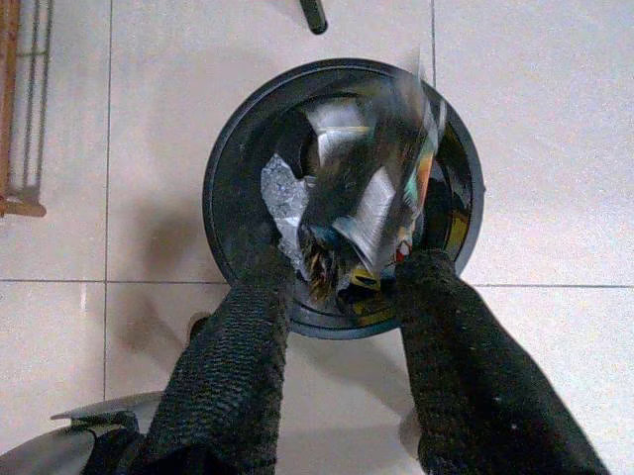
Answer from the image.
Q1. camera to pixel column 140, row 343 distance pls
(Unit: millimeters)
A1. 679 mm

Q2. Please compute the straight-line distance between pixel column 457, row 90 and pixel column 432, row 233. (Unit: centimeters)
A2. 25.7 cm

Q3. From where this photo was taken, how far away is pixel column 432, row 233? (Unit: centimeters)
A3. 46.3 cm

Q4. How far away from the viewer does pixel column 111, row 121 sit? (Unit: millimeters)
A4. 705 mm

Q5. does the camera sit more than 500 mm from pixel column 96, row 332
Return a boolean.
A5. true

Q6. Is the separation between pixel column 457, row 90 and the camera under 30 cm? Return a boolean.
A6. false

